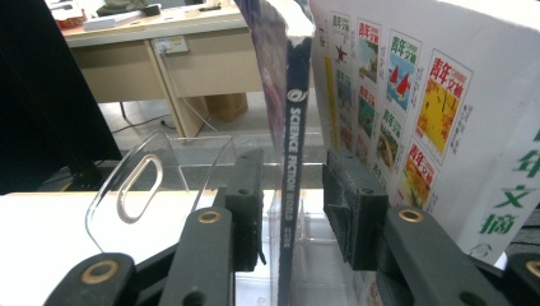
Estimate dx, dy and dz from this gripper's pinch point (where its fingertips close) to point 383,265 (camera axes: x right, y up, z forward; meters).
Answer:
(0.022, -0.024, -0.038)

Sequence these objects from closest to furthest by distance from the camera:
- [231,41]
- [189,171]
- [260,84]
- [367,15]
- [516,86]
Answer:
[516,86], [367,15], [189,171], [231,41], [260,84]

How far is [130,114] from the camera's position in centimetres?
235.6

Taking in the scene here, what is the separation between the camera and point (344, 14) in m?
0.158

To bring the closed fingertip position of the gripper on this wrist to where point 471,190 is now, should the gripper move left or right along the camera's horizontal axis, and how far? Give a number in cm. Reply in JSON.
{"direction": "right", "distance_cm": 5.1}

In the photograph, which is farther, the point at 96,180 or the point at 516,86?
the point at 96,180

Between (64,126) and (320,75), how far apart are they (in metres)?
1.587

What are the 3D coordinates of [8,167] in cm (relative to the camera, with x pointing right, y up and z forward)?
(-123.9, -6.7, 130.3)

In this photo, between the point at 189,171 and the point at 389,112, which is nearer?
the point at 389,112

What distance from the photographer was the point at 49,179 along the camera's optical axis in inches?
59.75

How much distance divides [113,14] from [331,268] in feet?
6.094

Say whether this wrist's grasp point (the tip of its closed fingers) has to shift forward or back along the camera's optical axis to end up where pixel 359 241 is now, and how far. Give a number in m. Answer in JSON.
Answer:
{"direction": "back", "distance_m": 0.033}

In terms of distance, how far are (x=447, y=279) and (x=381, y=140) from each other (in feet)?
0.362

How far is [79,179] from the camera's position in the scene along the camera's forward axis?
1530mm

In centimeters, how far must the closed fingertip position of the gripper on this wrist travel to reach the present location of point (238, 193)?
4.1

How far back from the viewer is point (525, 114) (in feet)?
0.206

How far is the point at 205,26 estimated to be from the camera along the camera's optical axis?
133.7 cm

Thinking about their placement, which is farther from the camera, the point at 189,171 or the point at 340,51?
the point at 189,171

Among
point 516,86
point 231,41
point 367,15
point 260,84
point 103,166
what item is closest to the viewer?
point 516,86

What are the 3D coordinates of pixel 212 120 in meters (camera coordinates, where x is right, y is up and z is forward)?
(-0.415, 0.237, 1.988)

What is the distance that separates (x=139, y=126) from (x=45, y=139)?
733 millimetres

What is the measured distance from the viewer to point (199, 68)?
1492 millimetres

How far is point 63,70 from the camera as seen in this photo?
1.255 m

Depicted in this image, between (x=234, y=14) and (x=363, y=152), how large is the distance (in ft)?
4.384

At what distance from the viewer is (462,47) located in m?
0.082

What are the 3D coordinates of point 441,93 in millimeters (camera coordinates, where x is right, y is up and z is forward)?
(59, 21, 95)

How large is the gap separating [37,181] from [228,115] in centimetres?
114.3
